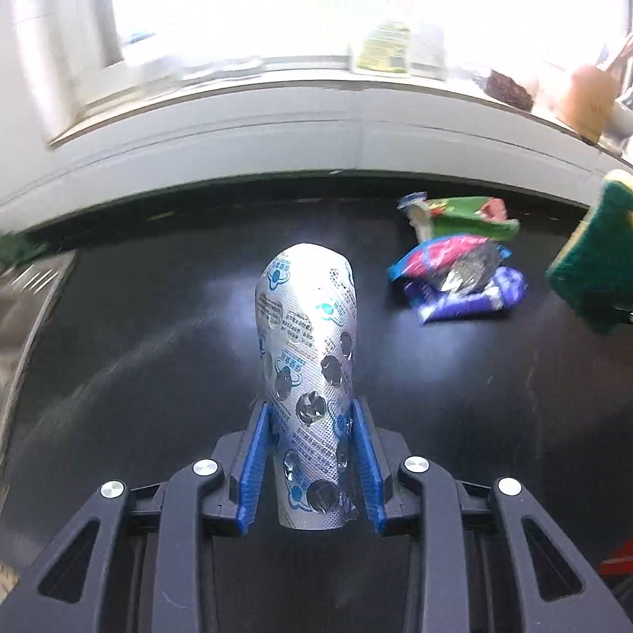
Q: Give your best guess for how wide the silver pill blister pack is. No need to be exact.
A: 33 mm
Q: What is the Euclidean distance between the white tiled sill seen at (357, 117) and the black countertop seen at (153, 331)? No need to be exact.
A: 349 mm
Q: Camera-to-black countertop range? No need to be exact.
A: 297 mm
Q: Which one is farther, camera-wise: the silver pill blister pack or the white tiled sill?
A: the white tiled sill
